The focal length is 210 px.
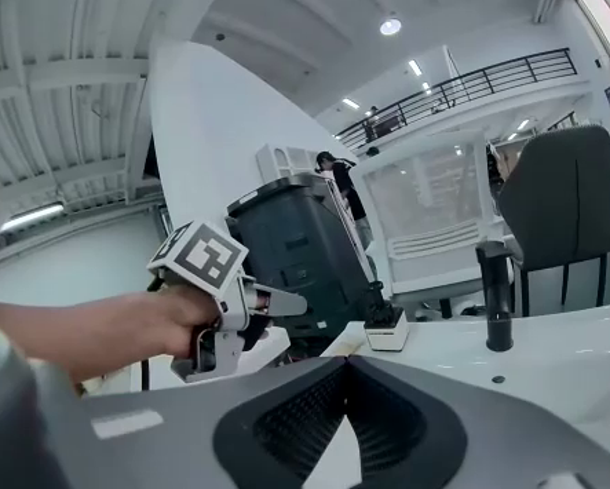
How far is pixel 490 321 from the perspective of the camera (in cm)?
22.2

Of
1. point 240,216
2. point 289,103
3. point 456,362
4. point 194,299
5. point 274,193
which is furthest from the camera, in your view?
point 289,103

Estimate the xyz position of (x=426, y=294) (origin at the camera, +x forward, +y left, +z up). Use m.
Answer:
(0.613, -0.405, -0.168)

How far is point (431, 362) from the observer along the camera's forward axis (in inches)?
10.59

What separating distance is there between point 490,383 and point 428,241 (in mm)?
525

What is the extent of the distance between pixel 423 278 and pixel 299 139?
9.634 ft

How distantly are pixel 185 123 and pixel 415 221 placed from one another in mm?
1366

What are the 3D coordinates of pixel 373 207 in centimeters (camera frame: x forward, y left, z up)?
(67.3, -23.0, 12.9)

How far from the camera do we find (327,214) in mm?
1067

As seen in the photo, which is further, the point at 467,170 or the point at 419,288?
the point at 419,288

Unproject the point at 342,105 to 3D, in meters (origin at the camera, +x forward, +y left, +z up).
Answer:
(5.221, -0.903, 3.920)

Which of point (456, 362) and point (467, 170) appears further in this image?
point (467, 170)

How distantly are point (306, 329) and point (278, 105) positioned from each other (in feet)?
10.167

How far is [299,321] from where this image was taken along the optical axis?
1075mm

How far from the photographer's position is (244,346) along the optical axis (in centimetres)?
23.5

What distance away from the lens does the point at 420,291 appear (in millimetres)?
619

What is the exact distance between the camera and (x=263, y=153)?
2386 mm

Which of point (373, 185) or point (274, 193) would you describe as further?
point (274, 193)

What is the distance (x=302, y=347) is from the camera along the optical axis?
3.543 ft

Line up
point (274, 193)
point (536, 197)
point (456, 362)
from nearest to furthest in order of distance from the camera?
1. point (456, 362)
2. point (536, 197)
3. point (274, 193)

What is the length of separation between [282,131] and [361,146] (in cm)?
283.4

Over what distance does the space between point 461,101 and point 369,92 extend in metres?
2.372

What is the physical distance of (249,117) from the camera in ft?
7.972
